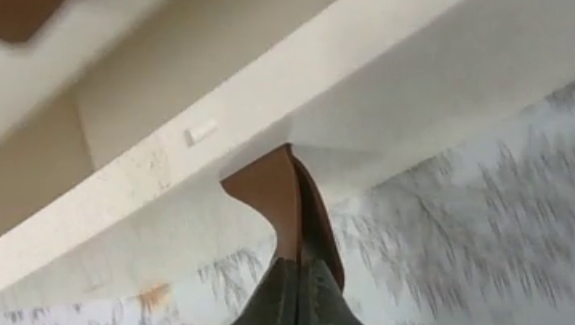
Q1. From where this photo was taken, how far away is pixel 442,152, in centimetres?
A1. 19.2

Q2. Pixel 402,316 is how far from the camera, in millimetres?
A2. 197

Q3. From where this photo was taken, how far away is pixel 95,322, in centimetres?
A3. 28.1

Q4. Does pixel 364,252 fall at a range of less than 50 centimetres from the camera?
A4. Yes

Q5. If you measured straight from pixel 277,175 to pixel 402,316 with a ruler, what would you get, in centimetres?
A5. 7.8

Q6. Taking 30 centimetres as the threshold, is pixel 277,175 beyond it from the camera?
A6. No

